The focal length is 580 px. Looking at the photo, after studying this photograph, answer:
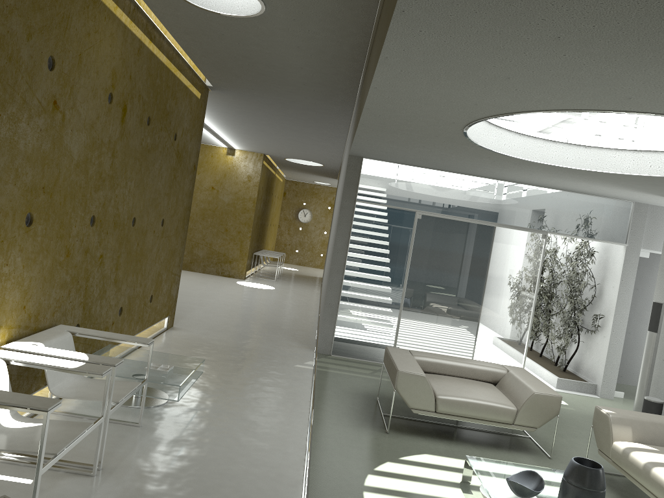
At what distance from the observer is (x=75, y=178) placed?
13.9 feet

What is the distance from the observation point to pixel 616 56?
2.66 m

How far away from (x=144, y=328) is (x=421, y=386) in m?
3.37

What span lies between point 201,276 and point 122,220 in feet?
29.4

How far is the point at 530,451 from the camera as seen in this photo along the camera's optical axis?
518 centimetres

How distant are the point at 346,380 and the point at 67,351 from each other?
3598 millimetres

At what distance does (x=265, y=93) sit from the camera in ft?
24.8

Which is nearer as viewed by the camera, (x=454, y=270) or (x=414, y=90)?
(x=414, y=90)

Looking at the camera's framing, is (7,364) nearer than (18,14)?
No

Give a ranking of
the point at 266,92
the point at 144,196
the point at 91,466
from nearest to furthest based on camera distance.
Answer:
the point at 91,466 → the point at 144,196 → the point at 266,92

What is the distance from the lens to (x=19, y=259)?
3626 mm

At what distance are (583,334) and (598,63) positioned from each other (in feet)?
21.9

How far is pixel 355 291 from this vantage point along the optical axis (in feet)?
25.4

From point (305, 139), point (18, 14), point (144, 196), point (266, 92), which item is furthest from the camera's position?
point (305, 139)

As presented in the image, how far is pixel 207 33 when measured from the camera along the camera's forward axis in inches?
210

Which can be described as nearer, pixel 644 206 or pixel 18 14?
pixel 18 14

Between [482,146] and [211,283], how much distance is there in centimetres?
891

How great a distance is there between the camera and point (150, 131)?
5717 millimetres

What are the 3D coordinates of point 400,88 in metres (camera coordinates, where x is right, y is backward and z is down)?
(0.46, -3.85, -1.08)

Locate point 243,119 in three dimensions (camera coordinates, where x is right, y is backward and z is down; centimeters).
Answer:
(-153, -993, -223)

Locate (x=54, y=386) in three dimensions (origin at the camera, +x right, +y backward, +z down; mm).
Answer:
(-1818, -3770, 899)

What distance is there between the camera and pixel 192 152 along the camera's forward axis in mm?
7499

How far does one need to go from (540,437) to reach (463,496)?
198cm
